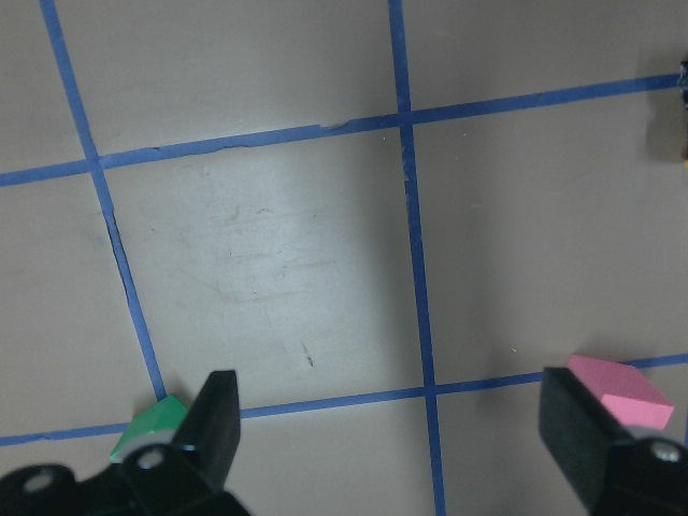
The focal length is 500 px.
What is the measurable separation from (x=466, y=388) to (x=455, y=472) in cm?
9.4

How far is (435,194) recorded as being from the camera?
15.62 inches

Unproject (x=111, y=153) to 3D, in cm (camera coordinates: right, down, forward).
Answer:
(-18.5, -7.9, 38.4)

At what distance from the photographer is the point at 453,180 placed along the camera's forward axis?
393 millimetres

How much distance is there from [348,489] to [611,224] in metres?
0.342

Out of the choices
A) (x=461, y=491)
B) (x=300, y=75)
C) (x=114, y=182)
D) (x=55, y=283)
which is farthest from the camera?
(x=461, y=491)

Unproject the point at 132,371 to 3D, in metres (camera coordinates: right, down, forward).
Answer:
(-0.195, 0.102, 0.446)

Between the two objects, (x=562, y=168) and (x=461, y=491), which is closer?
(x=562, y=168)

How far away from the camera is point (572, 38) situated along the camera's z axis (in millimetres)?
360

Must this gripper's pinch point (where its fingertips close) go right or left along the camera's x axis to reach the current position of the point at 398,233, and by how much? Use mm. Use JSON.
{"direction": "right", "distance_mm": 25}

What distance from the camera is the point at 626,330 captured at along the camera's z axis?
436 mm

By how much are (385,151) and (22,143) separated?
0.908 feet

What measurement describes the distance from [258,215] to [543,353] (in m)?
0.273

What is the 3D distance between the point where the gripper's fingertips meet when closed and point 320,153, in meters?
0.258

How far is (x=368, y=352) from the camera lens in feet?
1.449

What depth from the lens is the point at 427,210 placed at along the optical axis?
401mm

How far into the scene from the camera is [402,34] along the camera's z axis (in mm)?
359

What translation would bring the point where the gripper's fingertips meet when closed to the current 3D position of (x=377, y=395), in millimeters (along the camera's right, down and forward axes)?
(11, 87, 297)

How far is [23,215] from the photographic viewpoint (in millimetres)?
399

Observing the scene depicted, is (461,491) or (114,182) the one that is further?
(461,491)

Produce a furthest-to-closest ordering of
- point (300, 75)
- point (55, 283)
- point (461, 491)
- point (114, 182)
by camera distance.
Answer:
point (461, 491) → point (55, 283) → point (114, 182) → point (300, 75)

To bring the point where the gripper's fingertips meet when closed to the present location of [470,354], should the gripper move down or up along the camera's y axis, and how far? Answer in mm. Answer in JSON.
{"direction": "down", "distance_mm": 48}

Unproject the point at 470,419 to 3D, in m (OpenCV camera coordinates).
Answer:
(0.109, 0.151, 0.465)

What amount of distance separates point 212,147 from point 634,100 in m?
0.320

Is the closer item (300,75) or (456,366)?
(300,75)

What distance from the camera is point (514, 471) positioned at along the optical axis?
19.10 inches

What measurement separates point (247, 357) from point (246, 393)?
0.037 meters
